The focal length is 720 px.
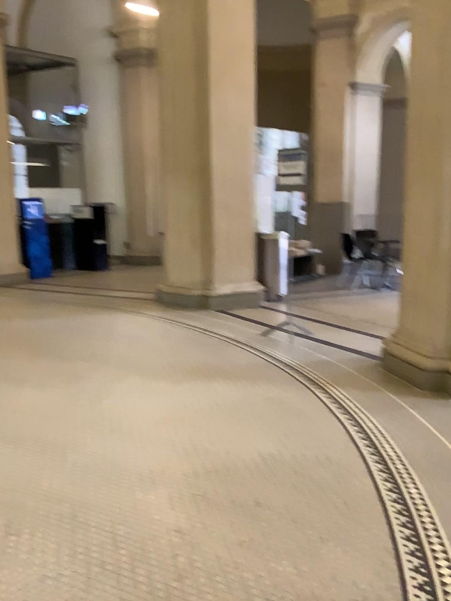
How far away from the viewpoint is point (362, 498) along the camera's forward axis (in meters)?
3.28

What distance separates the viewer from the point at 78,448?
397 cm

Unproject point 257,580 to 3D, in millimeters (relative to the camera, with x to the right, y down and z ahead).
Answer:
(119, 1023, 2589)

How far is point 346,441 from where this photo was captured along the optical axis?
4.05 m

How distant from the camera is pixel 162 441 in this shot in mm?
4070

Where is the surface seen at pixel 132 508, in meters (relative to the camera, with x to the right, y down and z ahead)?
(-0.42, 0.94, 3.20)

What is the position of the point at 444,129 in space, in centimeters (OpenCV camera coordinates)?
(147, -115, 500)

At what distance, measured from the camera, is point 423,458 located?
149 inches

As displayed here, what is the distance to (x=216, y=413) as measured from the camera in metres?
4.54

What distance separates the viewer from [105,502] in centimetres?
327

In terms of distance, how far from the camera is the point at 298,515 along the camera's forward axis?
10.2ft

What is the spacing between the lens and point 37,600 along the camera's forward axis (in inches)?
96.9
